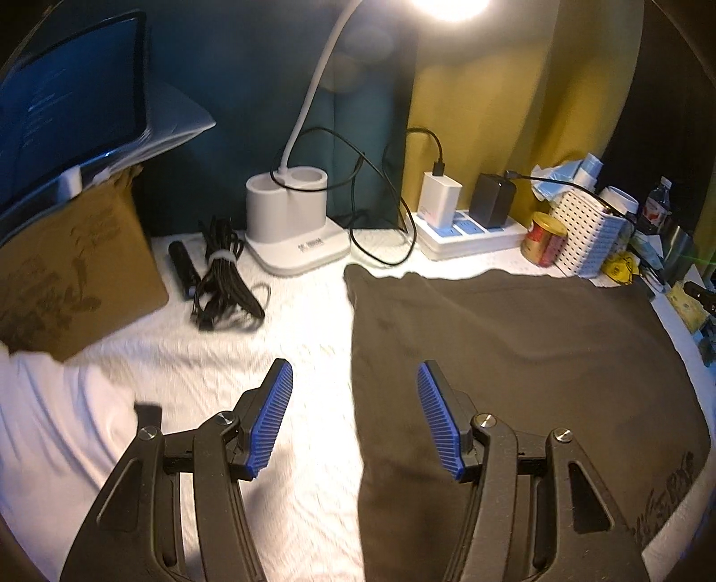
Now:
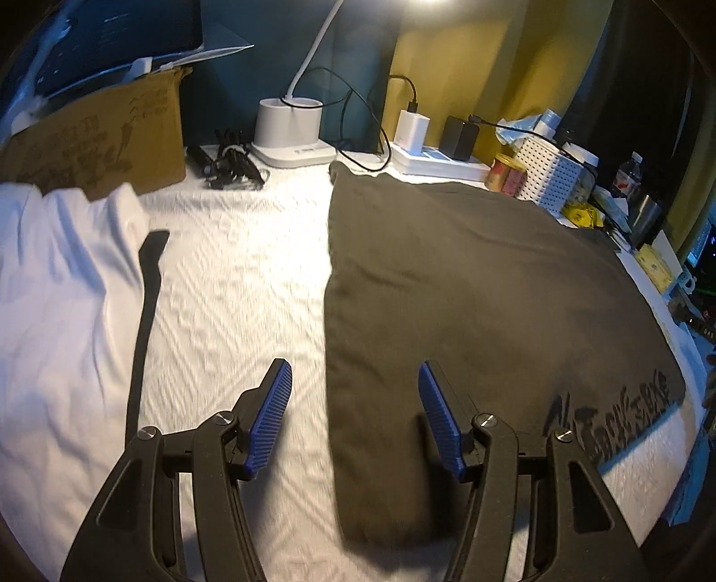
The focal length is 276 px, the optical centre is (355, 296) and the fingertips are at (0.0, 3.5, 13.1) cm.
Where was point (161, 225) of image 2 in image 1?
[150, 392]
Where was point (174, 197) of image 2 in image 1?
[157, 348]
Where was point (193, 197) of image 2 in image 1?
[179, 350]
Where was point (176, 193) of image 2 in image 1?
[158, 342]
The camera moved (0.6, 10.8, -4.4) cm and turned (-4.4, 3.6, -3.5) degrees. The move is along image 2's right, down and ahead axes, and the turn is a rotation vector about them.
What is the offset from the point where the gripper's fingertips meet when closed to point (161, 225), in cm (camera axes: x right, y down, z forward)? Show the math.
In image 1: (150, 392)
Lens distortion: too large to triangulate
Depth ≈ 18.8 cm
Right of the camera ≈ -16.6 cm
Down from the camera ≈ -6.1 cm
Offset = (right, down, depth) - fingertips = (-16.6, -6.1, 18.8) - (0.0, 3.5, 13.1) = (-16.6, -9.6, 5.7) cm
Is that point where the fingertips would close? no
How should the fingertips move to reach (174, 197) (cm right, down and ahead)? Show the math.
In image 1: (157, 348)
Lens distortion: too large to triangulate
Depth ≈ 20.3 cm
Right of the camera ≈ -16.7 cm
Down from the camera ≈ -9.1 cm
Offset = (right, down, depth) - fingertips = (-16.7, -9.1, 20.3) - (0.0, 3.5, 13.1) = (-16.7, -12.6, 7.2) cm
Is that point where the fingertips would close? no
